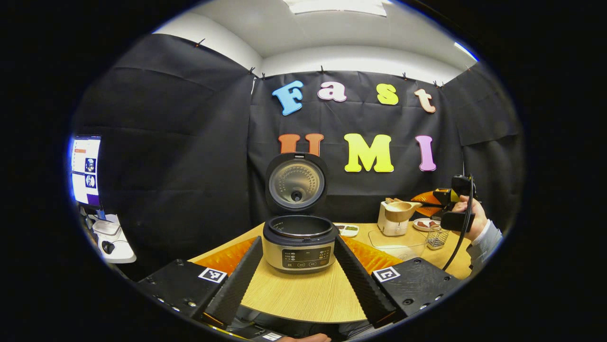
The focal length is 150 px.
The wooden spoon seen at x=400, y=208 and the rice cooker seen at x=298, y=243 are 28.1 centimetres apart.
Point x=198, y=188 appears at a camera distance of 73.5 centimetres.
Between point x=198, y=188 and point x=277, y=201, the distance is 56.7 centimetres.
